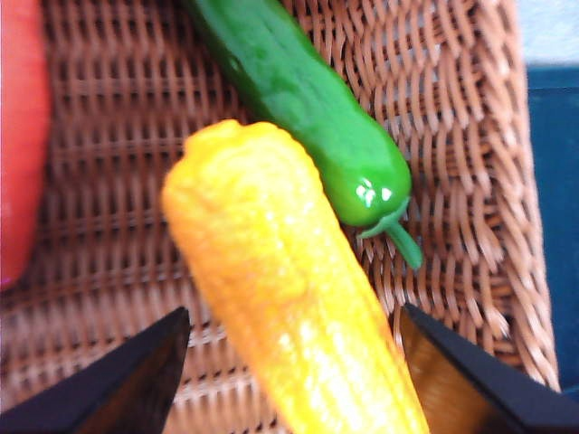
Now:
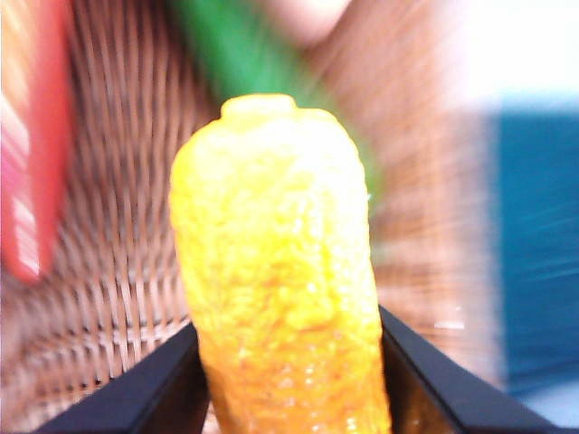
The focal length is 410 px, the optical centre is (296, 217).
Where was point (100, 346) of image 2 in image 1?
hidden
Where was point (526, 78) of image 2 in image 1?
out of view
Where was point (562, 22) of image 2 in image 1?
out of view
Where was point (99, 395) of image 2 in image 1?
on the gripper
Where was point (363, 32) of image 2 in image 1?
out of view
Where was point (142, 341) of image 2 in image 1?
hidden
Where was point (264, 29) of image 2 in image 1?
out of view
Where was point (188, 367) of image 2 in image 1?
on the gripper
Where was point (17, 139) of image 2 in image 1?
out of view
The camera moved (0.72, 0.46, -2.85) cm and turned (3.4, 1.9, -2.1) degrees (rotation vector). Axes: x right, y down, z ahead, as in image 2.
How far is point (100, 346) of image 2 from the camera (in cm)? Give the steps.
Match in image 1: hidden, so can't triangulate
Estimated depth ~ 17.3 cm
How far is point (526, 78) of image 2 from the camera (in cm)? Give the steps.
Match in image 1: out of view, so can't triangulate
Estimated depth ~ 24.2 cm
